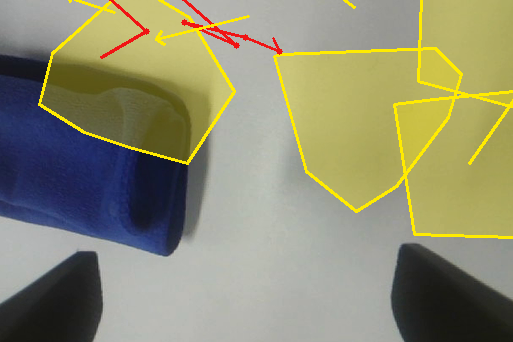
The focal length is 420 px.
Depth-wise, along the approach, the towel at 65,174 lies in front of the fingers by 3.3 in.
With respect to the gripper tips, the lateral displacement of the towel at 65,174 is 3.2 in to the left.
